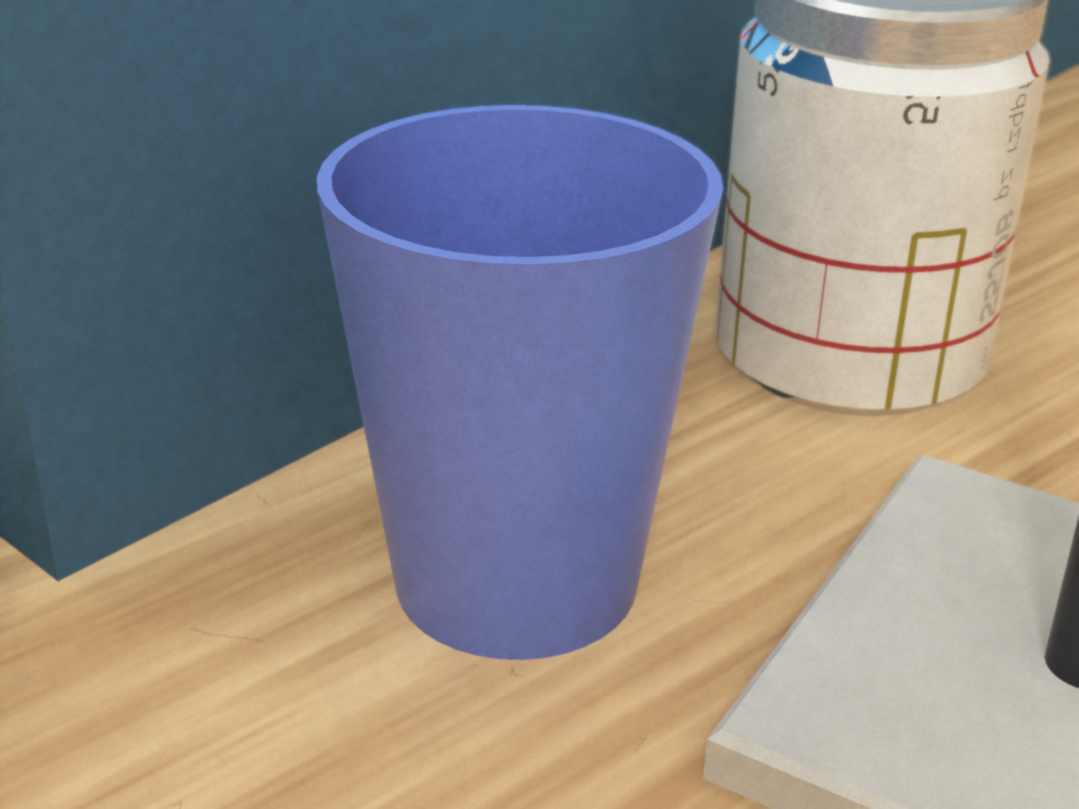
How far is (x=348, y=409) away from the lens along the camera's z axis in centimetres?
42.3

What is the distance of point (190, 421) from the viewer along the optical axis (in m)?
0.381

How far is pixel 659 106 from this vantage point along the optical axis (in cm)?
48.0

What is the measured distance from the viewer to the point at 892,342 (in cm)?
42.1

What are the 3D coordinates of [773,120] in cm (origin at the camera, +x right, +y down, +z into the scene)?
(6.3, -7.6, 40.6)

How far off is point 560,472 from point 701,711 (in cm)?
6.5

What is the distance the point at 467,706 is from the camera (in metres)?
0.333

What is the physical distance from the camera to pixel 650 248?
288 mm

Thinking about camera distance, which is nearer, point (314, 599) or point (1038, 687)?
point (1038, 687)

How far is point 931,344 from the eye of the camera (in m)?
0.424

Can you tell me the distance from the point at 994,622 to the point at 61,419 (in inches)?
8.55

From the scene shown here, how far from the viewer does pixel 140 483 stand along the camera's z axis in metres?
0.376

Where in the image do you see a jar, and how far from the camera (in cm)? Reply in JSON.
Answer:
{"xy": [876, 196], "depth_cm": 39.9}

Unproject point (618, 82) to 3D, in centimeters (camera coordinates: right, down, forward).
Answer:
(2.4, -9.8, 46.0)

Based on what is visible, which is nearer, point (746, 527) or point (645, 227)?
point (645, 227)

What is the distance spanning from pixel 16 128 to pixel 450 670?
15.0 centimetres

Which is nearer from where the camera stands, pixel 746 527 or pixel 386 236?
pixel 386 236

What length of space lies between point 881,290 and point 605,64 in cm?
10.9
